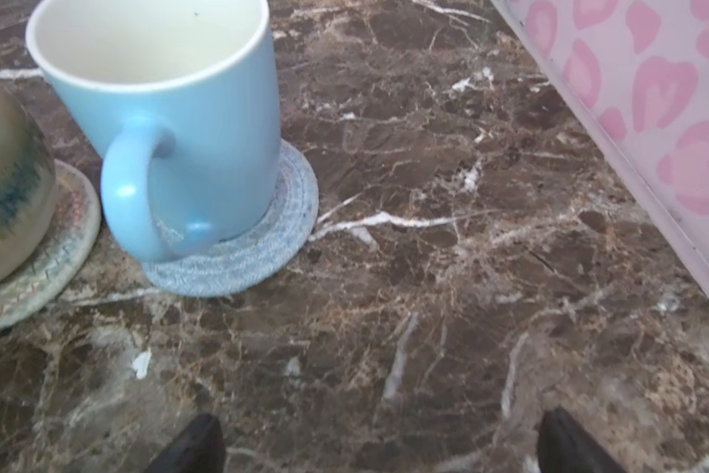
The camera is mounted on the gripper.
Question: Is the gripper pointing at the grey-blue coaster @ (x=221, y=271) tightly enough, meaning within 4.9 centimeters? Return a boolean.
Answer: false

Question: Which way, and how far, should the hand shift sideways to be centered on the blue cup @ (x=148, y=39)? A rough figure will do.
Answer: 10 centimeters to the left

